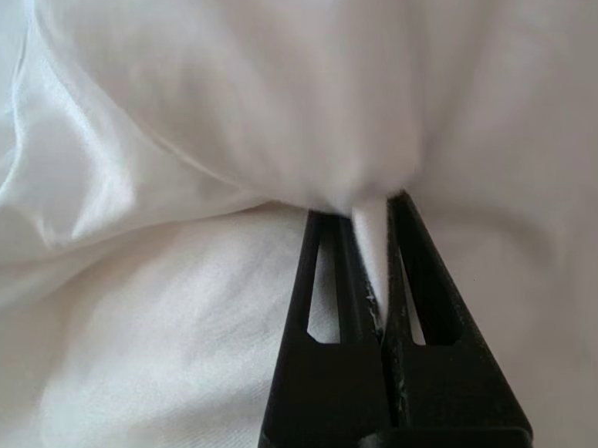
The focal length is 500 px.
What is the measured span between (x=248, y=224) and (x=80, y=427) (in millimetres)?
82

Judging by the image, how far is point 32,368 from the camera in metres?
0.178

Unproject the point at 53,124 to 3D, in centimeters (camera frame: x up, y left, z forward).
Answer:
(3.4, 8.4, 17.7)

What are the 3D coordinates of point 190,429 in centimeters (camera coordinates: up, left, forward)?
(-6.0, 3.2, 15.0)

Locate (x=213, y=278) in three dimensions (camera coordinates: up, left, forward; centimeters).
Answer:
(-1.7, 2.7, 15.9)

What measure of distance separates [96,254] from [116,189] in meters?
0.028

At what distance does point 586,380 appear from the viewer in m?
0.171

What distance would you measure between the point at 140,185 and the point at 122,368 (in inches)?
2.32

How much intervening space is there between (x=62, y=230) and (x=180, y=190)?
43 mm

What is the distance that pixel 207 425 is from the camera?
0.489 feet

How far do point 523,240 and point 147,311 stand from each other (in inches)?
5.19

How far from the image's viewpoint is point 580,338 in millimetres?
175

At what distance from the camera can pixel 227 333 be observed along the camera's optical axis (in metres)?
0.153

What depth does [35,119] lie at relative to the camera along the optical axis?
7.04 inches

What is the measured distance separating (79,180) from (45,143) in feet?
0.067

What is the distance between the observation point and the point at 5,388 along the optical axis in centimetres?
18.0

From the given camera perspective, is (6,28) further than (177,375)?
Yes

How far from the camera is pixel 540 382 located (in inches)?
6.81

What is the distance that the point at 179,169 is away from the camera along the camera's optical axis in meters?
0.155
